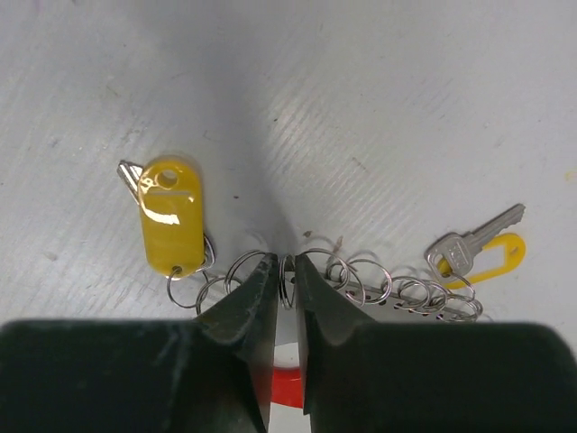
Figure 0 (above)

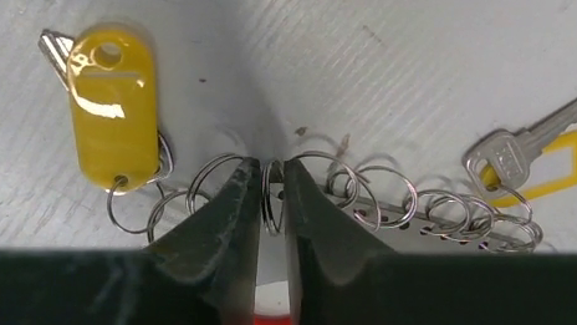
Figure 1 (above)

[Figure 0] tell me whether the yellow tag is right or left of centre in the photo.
Left.
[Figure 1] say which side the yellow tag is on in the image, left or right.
Left.
